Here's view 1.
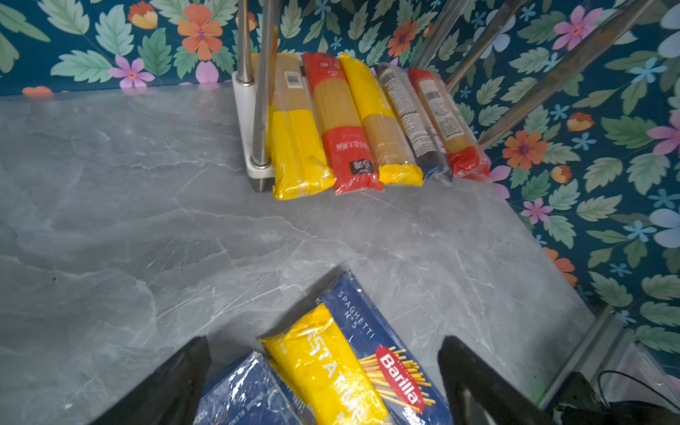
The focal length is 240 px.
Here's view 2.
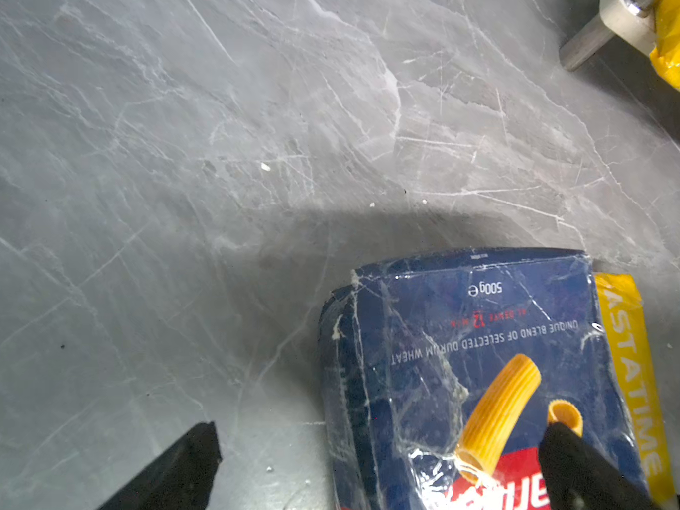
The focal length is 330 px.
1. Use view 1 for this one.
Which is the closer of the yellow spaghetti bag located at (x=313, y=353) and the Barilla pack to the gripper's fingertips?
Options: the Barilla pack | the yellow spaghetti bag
the yellow spaghetti bag
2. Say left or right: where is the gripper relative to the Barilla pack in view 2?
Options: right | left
left
